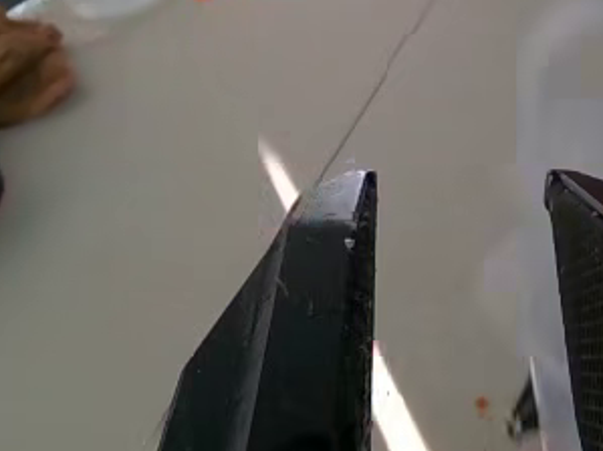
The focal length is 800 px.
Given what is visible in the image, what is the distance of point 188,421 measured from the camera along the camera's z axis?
0.212ft

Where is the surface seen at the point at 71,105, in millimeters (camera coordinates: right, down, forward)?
(-174, -92, 622)

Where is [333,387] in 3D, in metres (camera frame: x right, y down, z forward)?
(0.003, 0.012, 0.063)

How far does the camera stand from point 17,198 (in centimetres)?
54.1

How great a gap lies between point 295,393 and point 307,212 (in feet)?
0.080

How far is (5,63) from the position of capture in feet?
2.042

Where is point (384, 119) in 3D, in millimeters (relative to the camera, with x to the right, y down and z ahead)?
(57, -72, 541)

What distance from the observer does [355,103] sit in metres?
0.564

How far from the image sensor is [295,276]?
0.073 m

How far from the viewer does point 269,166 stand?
0.524 meters

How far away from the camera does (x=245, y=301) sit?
75mm

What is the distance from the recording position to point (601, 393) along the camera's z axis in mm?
79

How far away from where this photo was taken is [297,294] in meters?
0.071
